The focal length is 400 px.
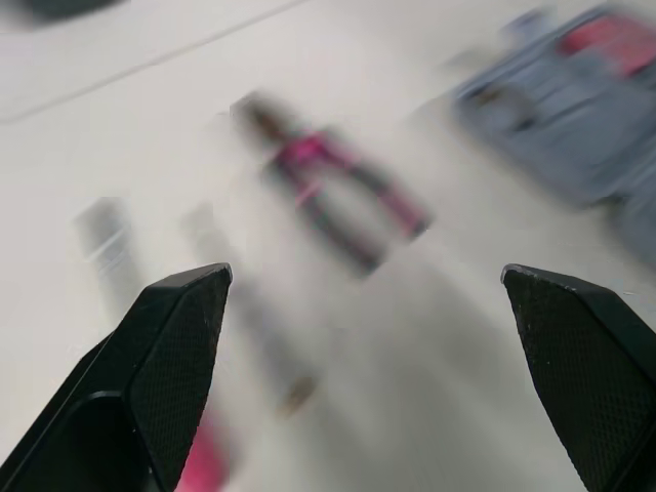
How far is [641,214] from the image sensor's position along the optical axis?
228 millimetres

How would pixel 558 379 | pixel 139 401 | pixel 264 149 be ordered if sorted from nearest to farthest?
pixel 139 401 → pixel 558 379 → pixel 264 149

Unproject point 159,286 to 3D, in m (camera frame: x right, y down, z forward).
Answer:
(-0.032, 0.008, 0.076)

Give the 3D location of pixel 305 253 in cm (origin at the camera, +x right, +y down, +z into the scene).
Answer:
(-1.3, 0.5, 22.5)

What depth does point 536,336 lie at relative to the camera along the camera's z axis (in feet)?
0.29

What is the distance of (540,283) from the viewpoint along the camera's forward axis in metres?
0.09

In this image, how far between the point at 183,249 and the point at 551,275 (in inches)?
7.46

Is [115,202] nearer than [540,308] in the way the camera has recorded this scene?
No

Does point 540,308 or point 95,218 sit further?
point 95,218

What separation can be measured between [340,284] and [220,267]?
124 millimetres

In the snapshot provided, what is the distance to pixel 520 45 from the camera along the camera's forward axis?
300 millimetres

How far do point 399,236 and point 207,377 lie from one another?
16.4 centimetres

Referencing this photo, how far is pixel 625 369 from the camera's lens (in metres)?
0.06

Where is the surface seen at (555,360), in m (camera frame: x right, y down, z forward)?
(0.045, 0.023, 0.080)

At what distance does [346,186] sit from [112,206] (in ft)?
0.47

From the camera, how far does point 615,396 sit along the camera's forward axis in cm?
6.3

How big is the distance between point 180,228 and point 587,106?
289mm

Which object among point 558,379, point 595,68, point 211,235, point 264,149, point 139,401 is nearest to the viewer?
point 139,401

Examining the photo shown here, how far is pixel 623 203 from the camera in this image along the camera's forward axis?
0.760ft

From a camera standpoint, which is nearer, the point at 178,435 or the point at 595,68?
the point at 178,435

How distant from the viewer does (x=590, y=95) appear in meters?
0.29

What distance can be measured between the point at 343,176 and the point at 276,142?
0.05m

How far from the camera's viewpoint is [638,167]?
25.5cm
